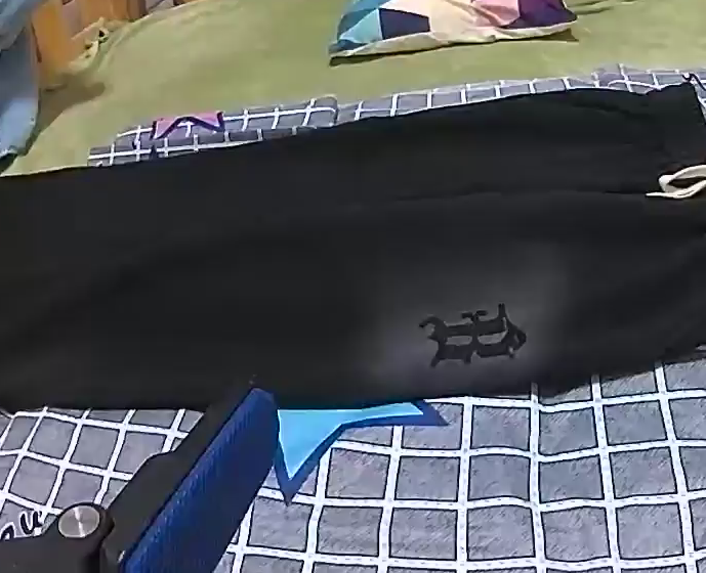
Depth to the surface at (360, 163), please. The surface at (360, 163) appears at a camera distance of 63.4 cm.
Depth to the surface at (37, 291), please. The surface at (37, 291) appears at a camera distance of 55.3 cm.
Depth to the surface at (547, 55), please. The surface at (547, 55) appears at a camera distance of 80.2 cm.
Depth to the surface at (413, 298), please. The surface at (413, 298) appears at a camera distance of 45.9 cm.
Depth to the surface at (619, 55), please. The surface at (619, 55) appears at a camera distance of 77.0 cm.
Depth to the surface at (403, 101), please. The surface at (403, 101) appears at a camera distance of 74.3 cm.
